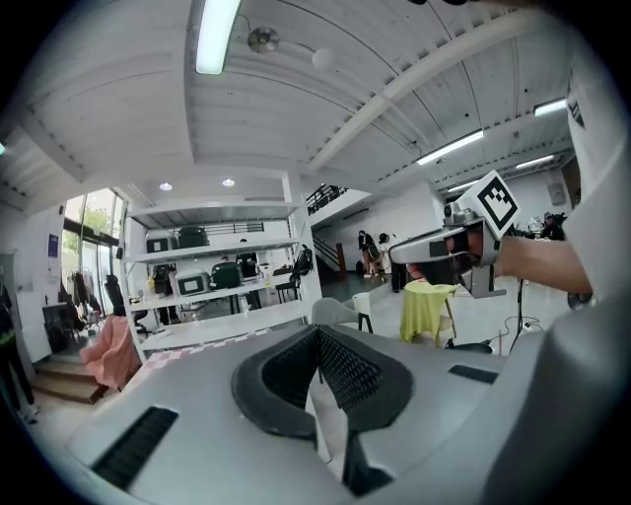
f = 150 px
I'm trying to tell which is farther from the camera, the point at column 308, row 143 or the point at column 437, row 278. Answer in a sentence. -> Measured from the camera, the farther of the point at column 308, row 143 and the point at column 437, row 278 is the point at column 308, row 143.
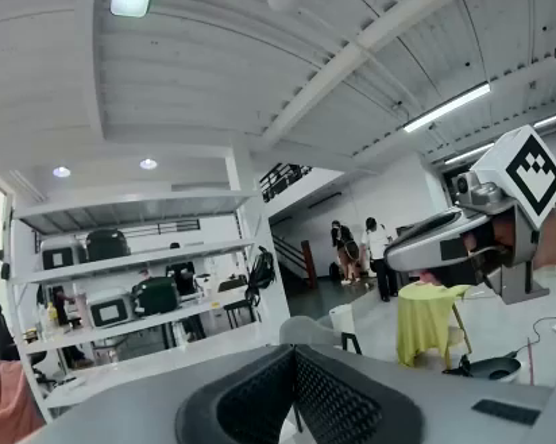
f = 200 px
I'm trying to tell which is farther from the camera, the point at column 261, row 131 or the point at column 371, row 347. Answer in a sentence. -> Measured from the camera, the farther of the point at column 261, row 131 and the point at column 371, row 347 is the point at column 261, row 131.
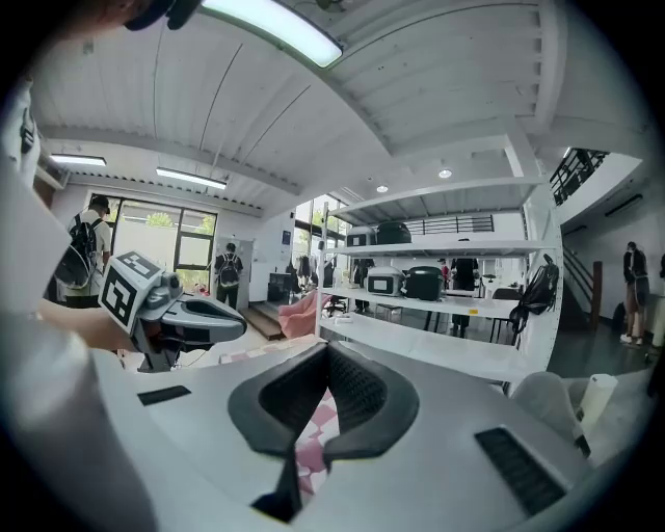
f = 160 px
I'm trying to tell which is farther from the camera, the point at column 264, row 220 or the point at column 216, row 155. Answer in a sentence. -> Measured from the camera, the farther of the point at column 264, row 220 and the point at column 216, row 155 is the point at column 264, row 220.
